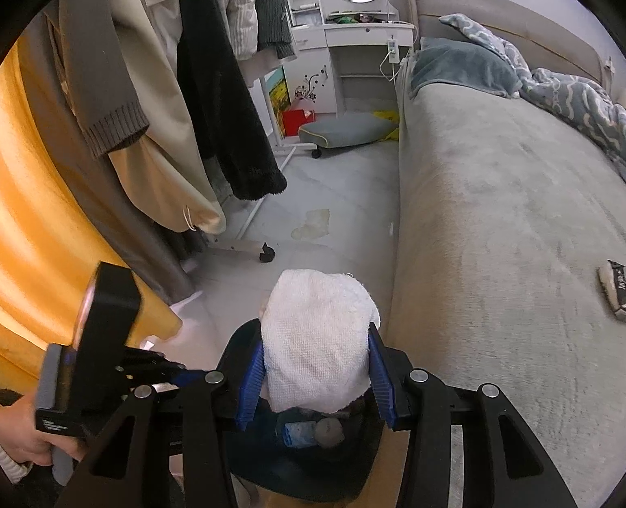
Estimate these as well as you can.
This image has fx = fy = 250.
[INFO] camera range to the point at (277, 142) (mm): 1223
[INFO] more distant of the point at (135, 205) / the point at (516, 271): point at (135, 205)
[INFO] the point at (174, 331) depth estimate (mm): 613
[INFO] farther one between the point at (519, 259) and the point at (129, 291): point at (519, 259)
[INFO] lens-to-point at (379, 225) distance (mm): 800
[INFO] estimated 3D distance, the point at (516, 271) to the point at (135, 205) (mm): 617
